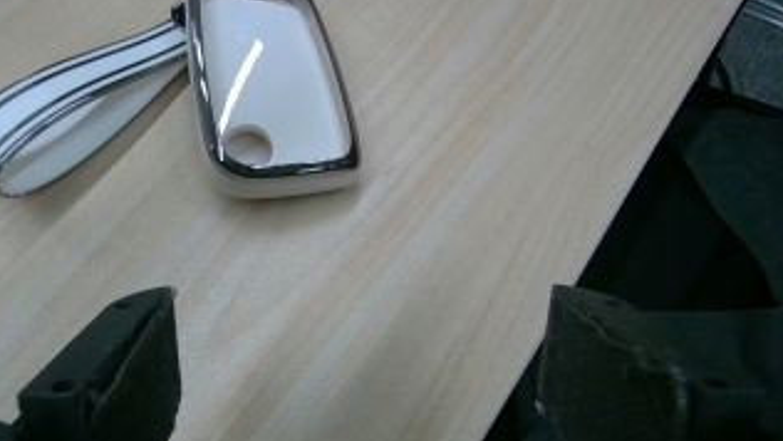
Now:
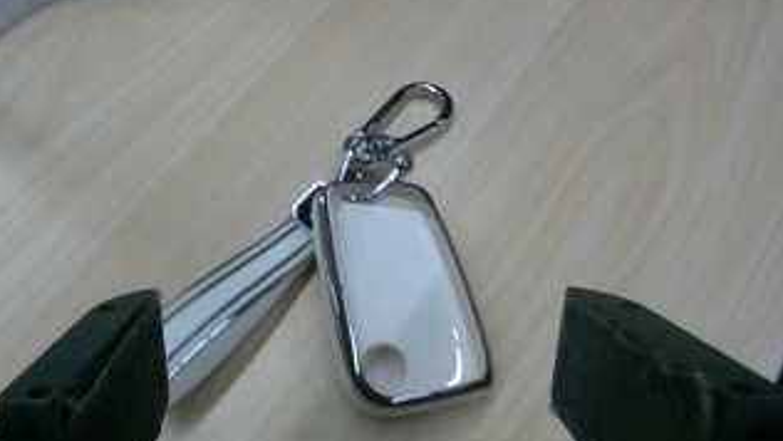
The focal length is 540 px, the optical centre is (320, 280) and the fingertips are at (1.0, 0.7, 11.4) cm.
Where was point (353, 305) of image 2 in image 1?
[218, 89]
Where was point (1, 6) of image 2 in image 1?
out of view
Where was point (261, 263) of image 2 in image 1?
[130, 54]
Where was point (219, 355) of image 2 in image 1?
[85, 151]
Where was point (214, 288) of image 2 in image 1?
[76, 70]
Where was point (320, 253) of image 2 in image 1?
[190, 43]
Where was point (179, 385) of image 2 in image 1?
[43, 169]
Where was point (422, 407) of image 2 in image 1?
[288, 186]
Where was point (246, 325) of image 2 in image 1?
[114, 118]
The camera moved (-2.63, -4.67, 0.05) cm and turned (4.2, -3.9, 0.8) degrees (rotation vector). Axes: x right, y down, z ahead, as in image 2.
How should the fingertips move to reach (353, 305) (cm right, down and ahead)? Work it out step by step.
In image 1: (218, 89)
Lens distortion: small
With the camera's turn undone = (218, 89) rotated by (-4.2, 3.9, -0.8) degrees = (255, 135)
Disparity in y = 135 - 305 = -170 px
Pixels from centre = 135 - 280 = -145 px
Depth = (focal length · move down - pixels from centre · move ahead) / disparity = (540 · (-4.67) - (-145) · 0.05) / (-170) = (-2521.8 - (-7.25)) / (-170) = -2514.55 / (-170) = 14.8 cm
Right of the camera = (x - centre x) · depth / focal length = (353 - 320) · 14.8 / 540 = 0.9 cm
Down from the camera = (y - centre y) · depth / focal length = (305 - 280) · 14.8 / 540 = 0.7 cm
Offset = (right, down, depth) - fingertips = (0.9, 0.7, 14.8) - (1.0, 0.7, 11.4) = (-0.1, 0.0, 3.4) cm
Is that point where the fingertips would close? no
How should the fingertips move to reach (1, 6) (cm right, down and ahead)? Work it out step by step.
In image 1: out of view, so can't triangulate
Depth ≈ 21.7 cm
Right of the camera ≈ -13.0 cm
Down from the camera ≈ -11.2 cm
Offset = (right, down, depth) - fingertips = (-13.0, -11.2, 21.7) - (1.0, 0.7, 11.4) = (-14.0, -11.9, 10.3) cm
Is that point where the fingertips would close? no
